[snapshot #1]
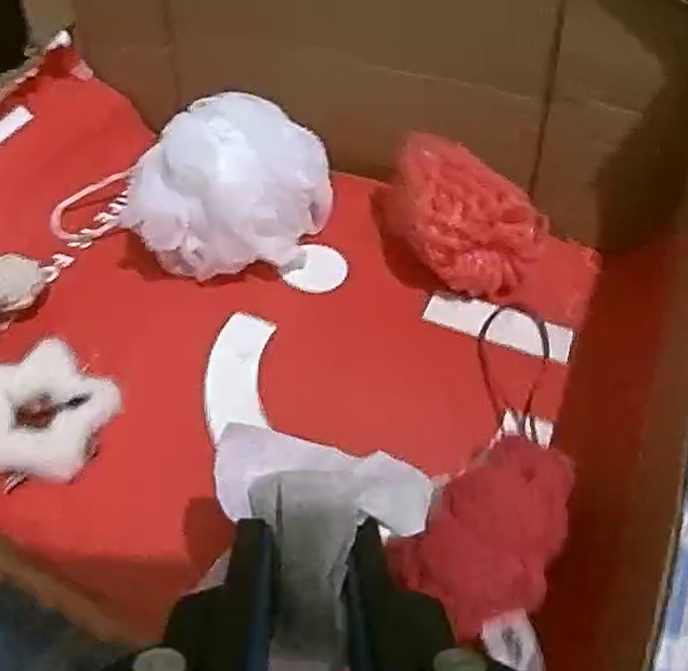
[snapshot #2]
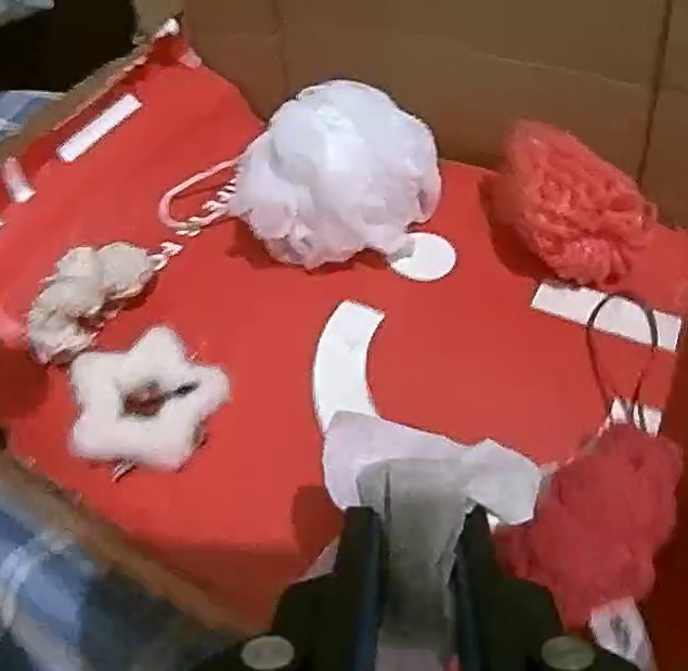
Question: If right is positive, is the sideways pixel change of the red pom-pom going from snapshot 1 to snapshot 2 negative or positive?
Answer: positive

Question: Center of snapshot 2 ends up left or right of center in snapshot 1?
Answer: left

